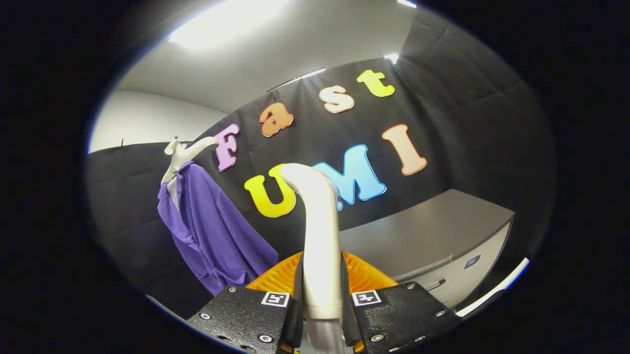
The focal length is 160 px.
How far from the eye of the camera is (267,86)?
2.472m

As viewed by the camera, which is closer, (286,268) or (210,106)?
(286,268)

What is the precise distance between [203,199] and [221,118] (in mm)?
3022

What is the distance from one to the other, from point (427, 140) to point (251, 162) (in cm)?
103.2

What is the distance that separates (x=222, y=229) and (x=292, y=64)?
119.07 inches

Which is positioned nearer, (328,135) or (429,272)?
(429,272)

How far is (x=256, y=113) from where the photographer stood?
960 mm

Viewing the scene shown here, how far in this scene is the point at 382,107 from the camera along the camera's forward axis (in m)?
0.747

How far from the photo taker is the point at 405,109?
0.696 meters

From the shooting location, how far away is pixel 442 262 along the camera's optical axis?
0.197 m

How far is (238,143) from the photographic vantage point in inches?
37.81

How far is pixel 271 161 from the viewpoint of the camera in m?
0.927

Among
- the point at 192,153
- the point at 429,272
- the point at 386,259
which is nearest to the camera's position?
the point at 429,272

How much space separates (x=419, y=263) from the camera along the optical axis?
9.27 inches

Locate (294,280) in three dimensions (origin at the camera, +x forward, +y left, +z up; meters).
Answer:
(0.087, 0.017, -0.073)

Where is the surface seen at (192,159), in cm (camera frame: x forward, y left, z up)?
(36.9, 38.4, 8.1)

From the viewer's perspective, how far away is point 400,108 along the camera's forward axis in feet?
2.331

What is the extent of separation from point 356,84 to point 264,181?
0.877 meters

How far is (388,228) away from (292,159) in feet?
2.178

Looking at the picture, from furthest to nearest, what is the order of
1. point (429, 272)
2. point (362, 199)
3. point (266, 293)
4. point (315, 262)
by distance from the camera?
point (362, 199) > point (429, 272) > point (315, 262) > point (266, 293)

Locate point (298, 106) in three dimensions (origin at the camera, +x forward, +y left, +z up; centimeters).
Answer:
(89.0, 13.3, 54.1)

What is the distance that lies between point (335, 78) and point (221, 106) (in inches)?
109.08

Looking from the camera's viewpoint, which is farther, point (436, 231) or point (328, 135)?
point (328, 135)
